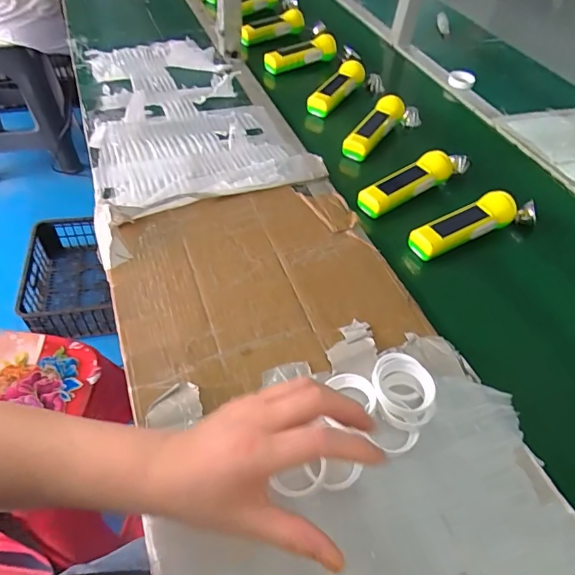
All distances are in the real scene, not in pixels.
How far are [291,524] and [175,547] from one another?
0.442 feet

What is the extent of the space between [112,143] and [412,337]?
0.502 metres

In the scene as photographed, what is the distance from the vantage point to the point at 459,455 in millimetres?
397

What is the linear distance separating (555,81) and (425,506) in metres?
0.811

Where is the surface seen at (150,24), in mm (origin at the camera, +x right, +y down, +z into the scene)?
(-291, -560, 924)

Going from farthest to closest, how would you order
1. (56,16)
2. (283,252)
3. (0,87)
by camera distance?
(0,87) > (56,16) > (283,252)

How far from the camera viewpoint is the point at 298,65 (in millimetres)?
830

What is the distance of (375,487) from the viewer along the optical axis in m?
0.375

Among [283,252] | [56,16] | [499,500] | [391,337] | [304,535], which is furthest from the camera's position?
[56,16]

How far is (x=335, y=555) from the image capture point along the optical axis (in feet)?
0.833

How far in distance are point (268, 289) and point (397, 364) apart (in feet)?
0.576

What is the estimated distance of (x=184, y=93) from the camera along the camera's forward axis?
75.2cm

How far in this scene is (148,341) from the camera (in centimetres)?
45.7

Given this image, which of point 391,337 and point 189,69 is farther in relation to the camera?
point 189,69

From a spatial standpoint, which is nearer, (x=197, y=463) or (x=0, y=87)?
(x=197, y=463)

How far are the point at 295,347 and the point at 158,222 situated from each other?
0.251m

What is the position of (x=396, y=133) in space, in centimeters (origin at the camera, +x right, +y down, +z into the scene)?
(18.2, -25.7, 72.5)

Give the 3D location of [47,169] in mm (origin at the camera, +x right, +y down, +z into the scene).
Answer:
(-837, -412, 1518)

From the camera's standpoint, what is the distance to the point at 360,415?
29.7 cm

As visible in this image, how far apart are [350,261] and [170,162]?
0.310 metres

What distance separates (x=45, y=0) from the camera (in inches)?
41.34

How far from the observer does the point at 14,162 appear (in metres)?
1.454

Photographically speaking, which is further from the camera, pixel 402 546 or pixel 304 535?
pixel 402 546
